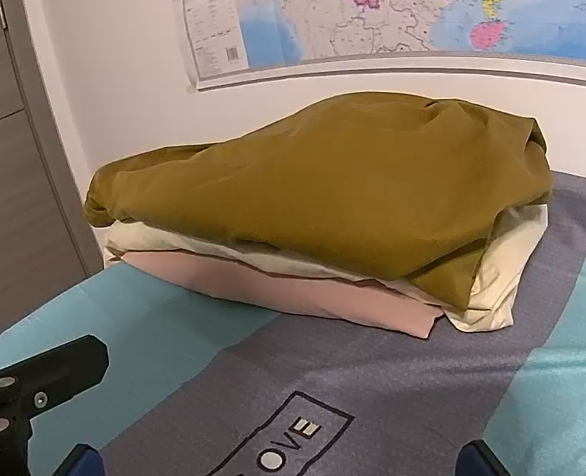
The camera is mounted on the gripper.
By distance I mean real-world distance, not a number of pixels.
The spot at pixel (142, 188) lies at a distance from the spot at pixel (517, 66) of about 361 mm.
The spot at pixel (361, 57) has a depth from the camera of 474 mm.
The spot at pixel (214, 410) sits 241 mm from the camera.
